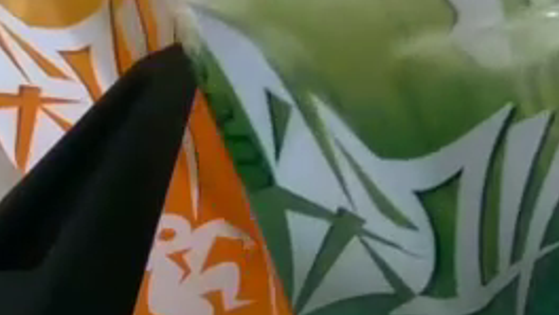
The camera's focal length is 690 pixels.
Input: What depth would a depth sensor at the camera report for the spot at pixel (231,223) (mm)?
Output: From where the picture was taken, the spot at pixel (231,223) is about 145 mm away.
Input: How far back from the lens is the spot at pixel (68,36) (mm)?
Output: The depth of the spot at pixel (68,36) is 114 mm.
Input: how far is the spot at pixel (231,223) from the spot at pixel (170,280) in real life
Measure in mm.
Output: The distance separating the spot at pixel (170,280) and the spot at pixel (231,223) is roughly 16 mm.
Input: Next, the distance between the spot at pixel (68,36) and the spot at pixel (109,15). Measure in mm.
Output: The real-world distance between the spot at pixel (68,36) and the spot at pixel (109,15) is approximately 7 mm.
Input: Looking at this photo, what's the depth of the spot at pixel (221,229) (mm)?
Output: Measured from the camera, the spot at pixel (221,229) is 144 mm away.
